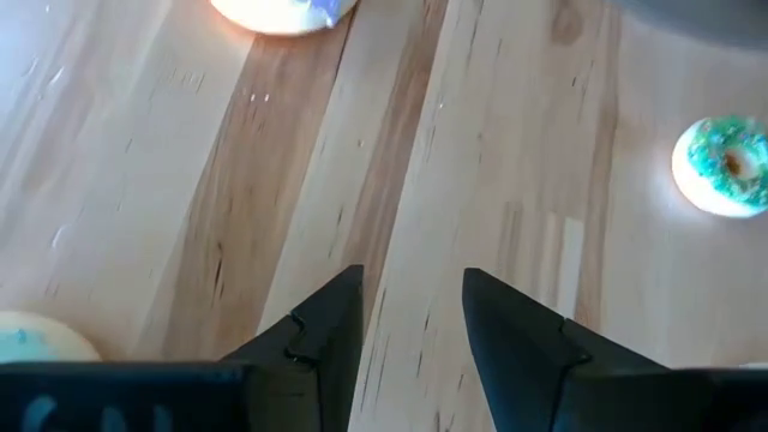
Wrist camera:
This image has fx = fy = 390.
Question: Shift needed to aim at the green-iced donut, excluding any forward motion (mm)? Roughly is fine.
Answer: right by 151 millimetres, up by 16 millimetres

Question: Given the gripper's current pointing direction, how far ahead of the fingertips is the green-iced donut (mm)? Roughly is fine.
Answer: 86 millimetres

